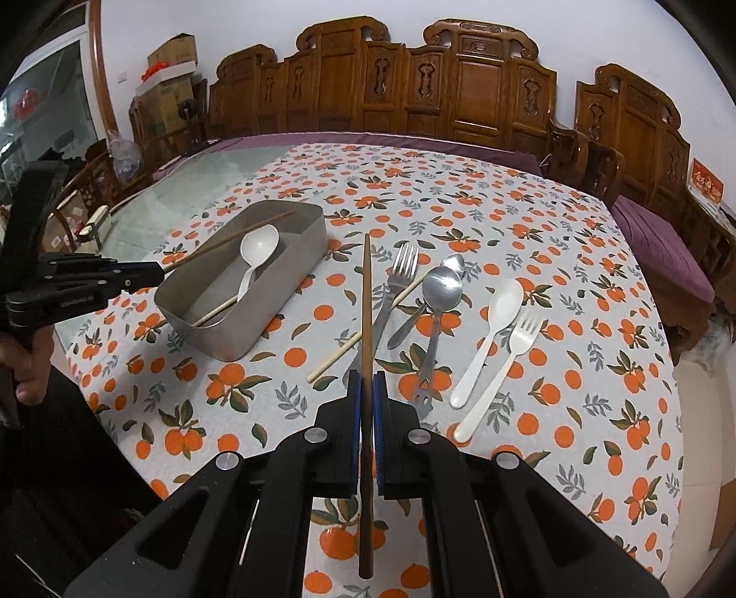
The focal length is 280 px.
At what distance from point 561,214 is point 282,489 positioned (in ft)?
1.905

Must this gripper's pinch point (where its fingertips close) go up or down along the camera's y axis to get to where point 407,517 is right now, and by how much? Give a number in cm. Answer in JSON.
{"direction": "down", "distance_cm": 10.8}

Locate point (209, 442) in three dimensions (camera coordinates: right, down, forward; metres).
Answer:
(-0.134, 0.113, 0.196)

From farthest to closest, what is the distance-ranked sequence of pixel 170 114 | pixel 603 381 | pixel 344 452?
pixel 170 114 → pixel 603 381 → pixel 344 452

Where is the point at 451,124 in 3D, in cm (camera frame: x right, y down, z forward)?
(38.3, -83.6, 103.7)

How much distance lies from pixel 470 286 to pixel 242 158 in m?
0.778

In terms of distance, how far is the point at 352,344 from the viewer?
0.850 ft

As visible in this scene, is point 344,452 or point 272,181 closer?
point 344,452

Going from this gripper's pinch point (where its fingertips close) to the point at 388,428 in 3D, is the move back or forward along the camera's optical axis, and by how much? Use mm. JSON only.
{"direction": "back", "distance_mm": 44}

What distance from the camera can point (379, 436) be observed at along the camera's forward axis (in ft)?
0.272

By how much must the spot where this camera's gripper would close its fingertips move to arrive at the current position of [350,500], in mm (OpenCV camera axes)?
(-13, 99, 40)

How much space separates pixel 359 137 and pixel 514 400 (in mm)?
1233

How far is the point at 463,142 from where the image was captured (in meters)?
1.066

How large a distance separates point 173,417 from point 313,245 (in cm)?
23.9

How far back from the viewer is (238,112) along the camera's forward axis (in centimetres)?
138.0

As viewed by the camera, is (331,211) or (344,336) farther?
(331,211)

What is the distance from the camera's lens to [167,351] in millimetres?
261

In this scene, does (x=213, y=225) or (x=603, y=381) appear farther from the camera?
(x=213, y=225)

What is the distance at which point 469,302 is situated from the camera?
287mm

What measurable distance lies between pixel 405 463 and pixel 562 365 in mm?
240

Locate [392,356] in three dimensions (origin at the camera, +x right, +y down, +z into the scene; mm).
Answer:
(23, 41, 250)

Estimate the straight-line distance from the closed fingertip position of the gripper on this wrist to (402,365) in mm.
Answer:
118

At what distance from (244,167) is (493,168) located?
0.633 meters

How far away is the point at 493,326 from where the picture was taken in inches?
10.20

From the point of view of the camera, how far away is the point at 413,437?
7.9 cm

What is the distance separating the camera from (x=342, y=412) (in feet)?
0.305

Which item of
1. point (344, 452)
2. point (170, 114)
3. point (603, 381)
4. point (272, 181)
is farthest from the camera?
point (170, 114)
